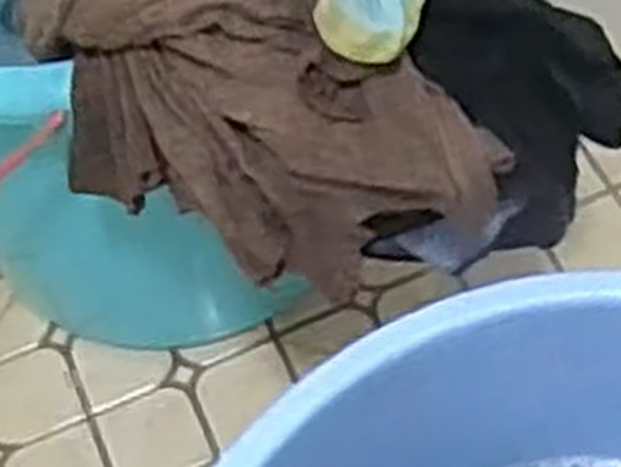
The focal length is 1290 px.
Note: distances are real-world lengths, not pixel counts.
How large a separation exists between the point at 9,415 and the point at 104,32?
0.43m

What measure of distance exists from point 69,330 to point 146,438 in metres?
0.10

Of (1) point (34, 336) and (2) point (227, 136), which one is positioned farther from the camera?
(1) point (34, 336)

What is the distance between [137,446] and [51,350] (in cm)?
9.9

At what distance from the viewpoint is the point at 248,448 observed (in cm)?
50.9

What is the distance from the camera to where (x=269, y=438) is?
1.677 ft

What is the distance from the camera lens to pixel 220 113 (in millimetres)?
570

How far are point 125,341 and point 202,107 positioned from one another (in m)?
0.41

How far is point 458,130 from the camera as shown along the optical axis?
56.1 centimetres

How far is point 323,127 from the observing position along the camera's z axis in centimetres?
55.5

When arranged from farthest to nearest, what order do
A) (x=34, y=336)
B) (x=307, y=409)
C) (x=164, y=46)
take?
(x=34, y=336) > (x=164, y=46) > (x=307, y=409)

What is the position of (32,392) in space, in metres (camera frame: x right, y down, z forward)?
(-0.197, 0.112, 0.939)

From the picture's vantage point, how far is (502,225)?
643 millimetres

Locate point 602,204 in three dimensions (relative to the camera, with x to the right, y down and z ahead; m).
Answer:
(0.224, -0.022, 0.975)

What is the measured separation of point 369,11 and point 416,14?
0.03 meters

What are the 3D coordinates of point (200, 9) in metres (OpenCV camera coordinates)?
(-0.046, -0.094, 0.542)

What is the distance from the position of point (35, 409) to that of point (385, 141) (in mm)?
471

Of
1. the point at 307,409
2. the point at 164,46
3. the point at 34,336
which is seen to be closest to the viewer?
the point at 307,409

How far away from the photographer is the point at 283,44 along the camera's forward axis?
1.815 ft

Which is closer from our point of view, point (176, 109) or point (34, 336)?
point (176, 109)

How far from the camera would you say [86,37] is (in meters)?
0.59

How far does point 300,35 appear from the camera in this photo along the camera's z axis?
0.55 metres

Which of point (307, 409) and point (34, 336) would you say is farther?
point (34, 336)
